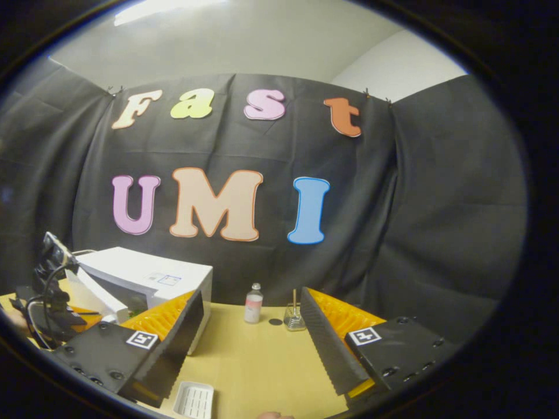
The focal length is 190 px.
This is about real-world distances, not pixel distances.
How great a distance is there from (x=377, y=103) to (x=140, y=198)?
1362mm

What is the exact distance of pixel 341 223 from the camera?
807mm

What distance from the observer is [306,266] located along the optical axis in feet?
2.592

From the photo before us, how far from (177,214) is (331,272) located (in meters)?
0.752

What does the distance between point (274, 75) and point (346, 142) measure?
570mm

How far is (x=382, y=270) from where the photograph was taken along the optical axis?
2.552 ft

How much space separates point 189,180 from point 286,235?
484 millimetres

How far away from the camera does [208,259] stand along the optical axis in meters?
0.713

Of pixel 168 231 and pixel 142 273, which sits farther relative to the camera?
pixel 168 231

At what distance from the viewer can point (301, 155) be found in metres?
0.772

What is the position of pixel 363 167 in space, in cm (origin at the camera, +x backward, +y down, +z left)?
(-81.0, -22.2, -40.7)

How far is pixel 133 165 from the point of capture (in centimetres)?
64.7

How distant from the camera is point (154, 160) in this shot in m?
0.670

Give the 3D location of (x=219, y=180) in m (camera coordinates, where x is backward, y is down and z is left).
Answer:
(-0.721, -0.137, 0.239)

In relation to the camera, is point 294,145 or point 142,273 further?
point 294,145

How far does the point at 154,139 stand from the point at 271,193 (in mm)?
620

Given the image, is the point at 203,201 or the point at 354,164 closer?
the point at 203,201

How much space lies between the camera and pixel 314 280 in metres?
0.790

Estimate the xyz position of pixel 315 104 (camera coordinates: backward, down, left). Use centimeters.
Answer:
(-78.3, -58.7, -19.9)

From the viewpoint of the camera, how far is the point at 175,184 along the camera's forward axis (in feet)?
2.261

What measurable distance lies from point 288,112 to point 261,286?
90.7 centimetres
